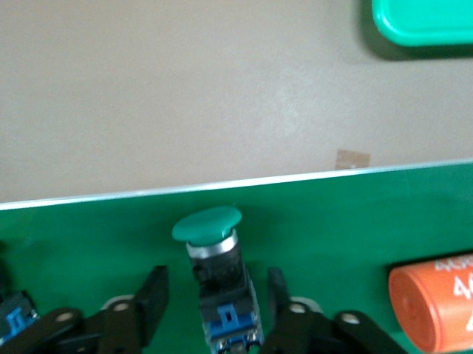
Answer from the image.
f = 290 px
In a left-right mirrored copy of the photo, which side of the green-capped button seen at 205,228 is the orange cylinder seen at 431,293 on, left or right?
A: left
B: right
A
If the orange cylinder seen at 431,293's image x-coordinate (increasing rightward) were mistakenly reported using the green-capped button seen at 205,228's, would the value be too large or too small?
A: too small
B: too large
A
